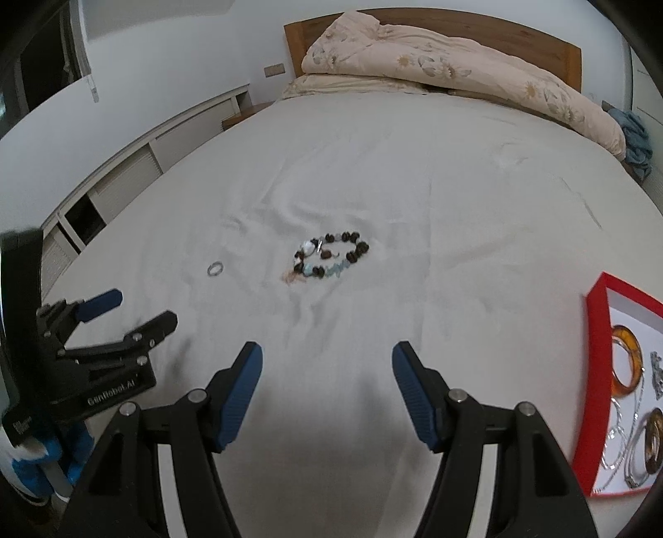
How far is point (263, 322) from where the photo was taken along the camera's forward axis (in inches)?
8.49

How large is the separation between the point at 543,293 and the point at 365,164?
0.316 metres

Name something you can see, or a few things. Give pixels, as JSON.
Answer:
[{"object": "red box", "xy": [597, 372]}, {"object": "bead bracelet", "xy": [330, 259]}]

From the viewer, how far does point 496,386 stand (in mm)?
143

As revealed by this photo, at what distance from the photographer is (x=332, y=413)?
0.157 meters

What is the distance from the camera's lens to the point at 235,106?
4.792 feet

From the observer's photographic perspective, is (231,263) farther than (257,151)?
No

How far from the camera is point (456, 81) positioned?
0.704 metres

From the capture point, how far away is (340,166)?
1.273 ft

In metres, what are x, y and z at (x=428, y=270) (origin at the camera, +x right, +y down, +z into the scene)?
(0.092, -0.007, 0.221)

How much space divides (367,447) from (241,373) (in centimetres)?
10.4

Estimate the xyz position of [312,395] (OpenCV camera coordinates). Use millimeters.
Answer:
(-11, 83, 167)

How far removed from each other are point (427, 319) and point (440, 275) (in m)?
0.049

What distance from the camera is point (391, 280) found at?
222mm

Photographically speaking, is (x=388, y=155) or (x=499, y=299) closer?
(x=499, y=299)

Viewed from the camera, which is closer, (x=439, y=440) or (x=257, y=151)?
(x=439, y=440)

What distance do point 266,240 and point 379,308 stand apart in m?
0.158

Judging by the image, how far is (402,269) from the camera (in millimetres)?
227
